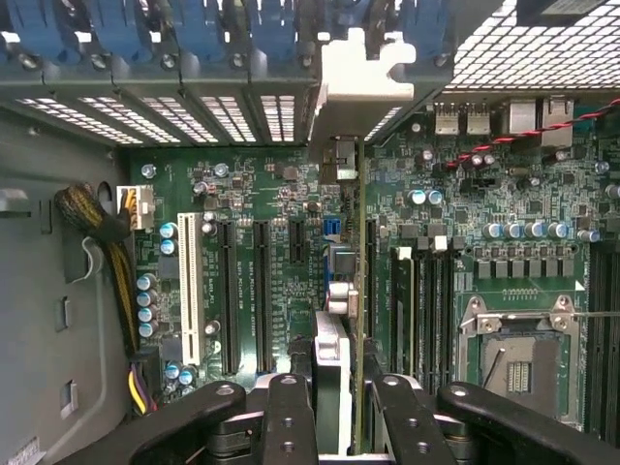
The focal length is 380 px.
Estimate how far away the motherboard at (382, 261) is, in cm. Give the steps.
True size: about 27.6 cm
Opposite edges: (135, 246), (590, 275)
Size in the image = sqrt((590 - 135)^2 + (275 - 246)^2) = 456 px
Distance = focal length * true size / size in the image = 380 * 27.6 / 456 = 23.0 cm
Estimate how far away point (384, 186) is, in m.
0.22
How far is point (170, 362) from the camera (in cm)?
22.3
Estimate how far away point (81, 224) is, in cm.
15.3
